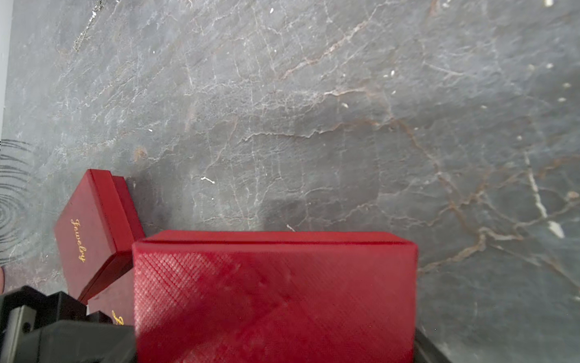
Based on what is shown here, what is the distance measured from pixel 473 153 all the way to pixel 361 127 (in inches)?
2.06

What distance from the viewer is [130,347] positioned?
0.257 feet

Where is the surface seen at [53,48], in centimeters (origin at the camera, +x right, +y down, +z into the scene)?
(-35.5, -18.5, 38.6)

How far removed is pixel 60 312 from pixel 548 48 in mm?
265

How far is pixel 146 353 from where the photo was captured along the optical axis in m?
0.07

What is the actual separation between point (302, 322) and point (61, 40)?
499 millimetres

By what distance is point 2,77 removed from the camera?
54.0 centimetres

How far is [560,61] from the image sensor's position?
4.58 inches

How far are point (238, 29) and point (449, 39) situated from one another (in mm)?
140

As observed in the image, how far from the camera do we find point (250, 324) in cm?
7.7

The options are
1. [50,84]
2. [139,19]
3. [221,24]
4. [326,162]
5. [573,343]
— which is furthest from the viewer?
[50,84]

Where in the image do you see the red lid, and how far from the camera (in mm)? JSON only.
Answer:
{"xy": [270, 298], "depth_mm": 77}

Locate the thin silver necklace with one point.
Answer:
(101,4)

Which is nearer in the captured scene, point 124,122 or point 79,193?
point 79,193

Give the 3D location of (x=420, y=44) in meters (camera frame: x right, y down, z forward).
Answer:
(0.065, -0.064, 0.142)

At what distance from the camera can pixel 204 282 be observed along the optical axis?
7.6 centimetres

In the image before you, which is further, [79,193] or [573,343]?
[79,193]

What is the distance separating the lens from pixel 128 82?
276 millimetres

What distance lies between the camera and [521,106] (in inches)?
4.77
